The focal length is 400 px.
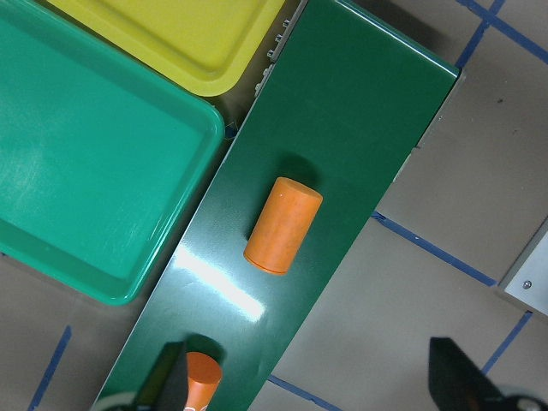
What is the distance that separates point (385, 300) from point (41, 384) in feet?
1.448

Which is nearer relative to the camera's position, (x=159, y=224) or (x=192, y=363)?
(x=192, y=363)

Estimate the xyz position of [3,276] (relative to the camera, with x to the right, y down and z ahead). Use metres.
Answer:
(-0.317, 0.082, 0.462)

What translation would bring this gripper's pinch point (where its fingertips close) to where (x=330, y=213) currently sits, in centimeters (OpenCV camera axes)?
(4.1, -5.0, 22.3)

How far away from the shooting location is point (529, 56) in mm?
422

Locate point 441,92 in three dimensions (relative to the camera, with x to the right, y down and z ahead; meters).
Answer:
(0.149, -0.101, 0.357)

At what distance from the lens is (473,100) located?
0.431 meters

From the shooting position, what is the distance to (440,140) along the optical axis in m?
0.440

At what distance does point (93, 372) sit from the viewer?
0.495m

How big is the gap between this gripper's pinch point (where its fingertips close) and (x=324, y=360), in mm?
368

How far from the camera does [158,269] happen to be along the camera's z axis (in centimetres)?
46.1

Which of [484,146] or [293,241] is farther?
[484,146]

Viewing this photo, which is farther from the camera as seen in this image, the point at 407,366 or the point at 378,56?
the point at 407,366

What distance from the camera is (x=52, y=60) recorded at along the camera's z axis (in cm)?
40.8

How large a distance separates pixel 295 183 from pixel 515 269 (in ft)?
0.987

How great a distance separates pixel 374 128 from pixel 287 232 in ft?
0.407

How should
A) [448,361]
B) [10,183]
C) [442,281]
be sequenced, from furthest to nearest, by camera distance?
[442,281] > [10,183] > [448,361]

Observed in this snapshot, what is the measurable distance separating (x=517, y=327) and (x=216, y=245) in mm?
392

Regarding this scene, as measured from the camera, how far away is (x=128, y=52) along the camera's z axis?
384mm

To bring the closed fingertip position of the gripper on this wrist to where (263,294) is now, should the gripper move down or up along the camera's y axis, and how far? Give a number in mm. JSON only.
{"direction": "down", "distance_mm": 31}

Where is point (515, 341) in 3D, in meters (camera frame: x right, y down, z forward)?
(0.302, 0.171, 0.500)

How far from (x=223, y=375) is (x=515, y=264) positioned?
362mm

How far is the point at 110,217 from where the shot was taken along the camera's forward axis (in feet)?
1.470

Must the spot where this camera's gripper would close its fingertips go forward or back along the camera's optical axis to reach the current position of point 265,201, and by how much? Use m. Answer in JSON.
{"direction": "forward", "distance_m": 0.220}

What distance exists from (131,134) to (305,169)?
195 millimetres

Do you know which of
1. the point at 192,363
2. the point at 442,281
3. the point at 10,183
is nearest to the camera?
the point at 192,363

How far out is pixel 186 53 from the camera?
411mm
